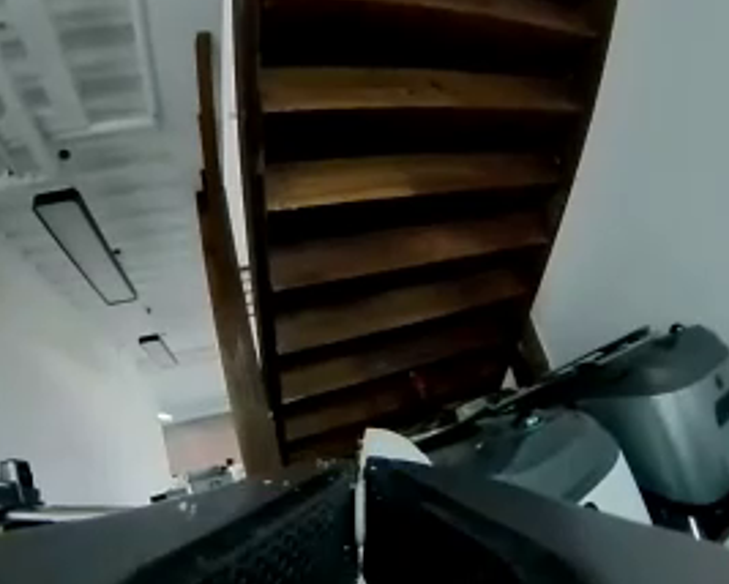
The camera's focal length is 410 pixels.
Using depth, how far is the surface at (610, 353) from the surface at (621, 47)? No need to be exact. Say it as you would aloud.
One thousand thirty-nine millimetres
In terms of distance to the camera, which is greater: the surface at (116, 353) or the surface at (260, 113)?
The surface at (116, 353)
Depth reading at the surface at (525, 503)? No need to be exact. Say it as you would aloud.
Eighty millimetres
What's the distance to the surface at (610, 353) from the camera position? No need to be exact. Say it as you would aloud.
One thousand ninety-two millimetres
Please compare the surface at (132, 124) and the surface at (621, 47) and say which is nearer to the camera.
The surface at (621, 47)
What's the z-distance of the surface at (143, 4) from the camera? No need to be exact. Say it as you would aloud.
Nine hundred twenty millimetres
